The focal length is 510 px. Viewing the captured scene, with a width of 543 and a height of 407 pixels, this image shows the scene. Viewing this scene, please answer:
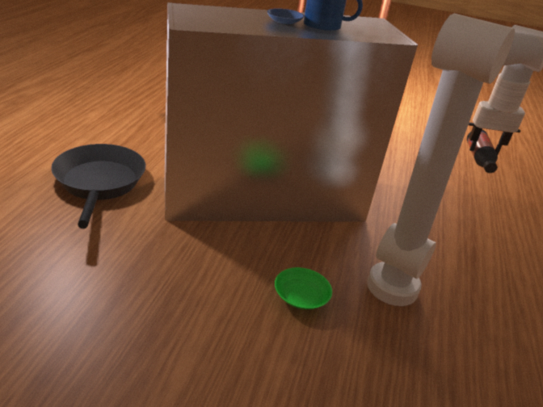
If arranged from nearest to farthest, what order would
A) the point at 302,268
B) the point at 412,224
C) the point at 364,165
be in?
the point at 412,224 → the point at 302,268 → the point at 364,165

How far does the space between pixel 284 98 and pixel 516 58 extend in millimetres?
450

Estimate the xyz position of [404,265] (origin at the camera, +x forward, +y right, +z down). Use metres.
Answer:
(1.052, 0.267, 0.125)

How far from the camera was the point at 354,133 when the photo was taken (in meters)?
1.19

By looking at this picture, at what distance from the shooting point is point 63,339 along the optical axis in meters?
0.91

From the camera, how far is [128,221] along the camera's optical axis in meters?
1.22

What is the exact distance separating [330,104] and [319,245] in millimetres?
335

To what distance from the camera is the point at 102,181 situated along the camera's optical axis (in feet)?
4.38

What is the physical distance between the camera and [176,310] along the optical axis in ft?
3.29

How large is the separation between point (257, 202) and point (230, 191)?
7.5 centimetres

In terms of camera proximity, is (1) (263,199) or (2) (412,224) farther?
(1) (263,199)

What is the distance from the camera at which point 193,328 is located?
0.97 m

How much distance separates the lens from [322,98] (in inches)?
44.38

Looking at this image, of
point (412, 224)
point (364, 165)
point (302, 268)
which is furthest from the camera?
point (364, 165)

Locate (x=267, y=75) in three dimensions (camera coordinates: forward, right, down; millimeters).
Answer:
(1073, -10, -267)

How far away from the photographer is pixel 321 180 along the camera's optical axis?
125.1cm

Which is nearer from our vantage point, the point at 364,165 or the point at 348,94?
the point at 348,94

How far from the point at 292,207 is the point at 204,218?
22.2cm

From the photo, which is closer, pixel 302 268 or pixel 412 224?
pixel 412 224

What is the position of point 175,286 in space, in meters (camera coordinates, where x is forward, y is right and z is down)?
(1.058, -0.200, 0.173)

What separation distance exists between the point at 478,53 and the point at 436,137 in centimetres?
15.9

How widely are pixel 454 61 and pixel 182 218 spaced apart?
0.71m

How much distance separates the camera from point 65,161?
135.1 cm
